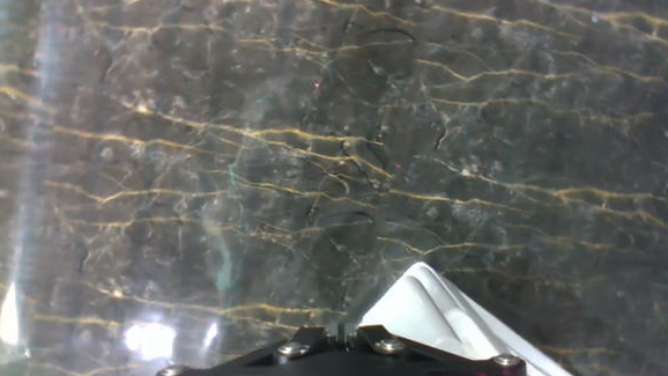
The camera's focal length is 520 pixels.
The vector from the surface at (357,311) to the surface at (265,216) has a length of 111 mm.
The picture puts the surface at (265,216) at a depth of 408 mm.
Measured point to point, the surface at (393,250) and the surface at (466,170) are 87 mm apart.
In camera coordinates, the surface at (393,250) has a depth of 424 mm.
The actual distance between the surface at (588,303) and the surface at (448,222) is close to 149 mm.
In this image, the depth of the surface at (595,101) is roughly 414 mm.
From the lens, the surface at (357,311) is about 432 mm away.
